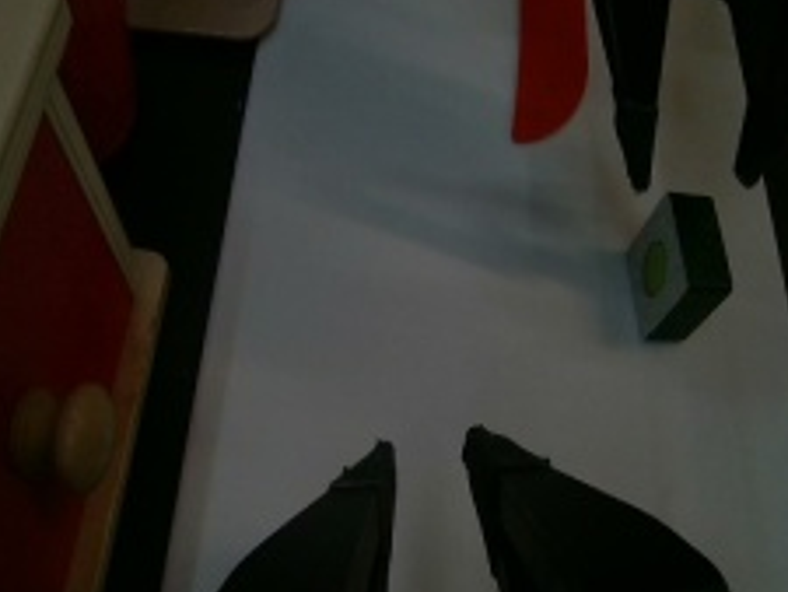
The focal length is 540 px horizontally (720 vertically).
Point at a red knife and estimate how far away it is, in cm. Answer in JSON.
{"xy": [544, 47], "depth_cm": 29.3}
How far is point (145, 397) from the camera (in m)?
0.209
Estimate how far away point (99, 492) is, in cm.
19.2
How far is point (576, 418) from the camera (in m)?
0.232
